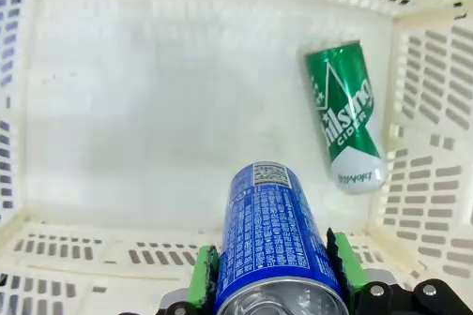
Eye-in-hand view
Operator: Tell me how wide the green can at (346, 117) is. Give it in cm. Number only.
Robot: 4.7
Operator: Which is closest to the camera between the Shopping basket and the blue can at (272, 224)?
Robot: blue can
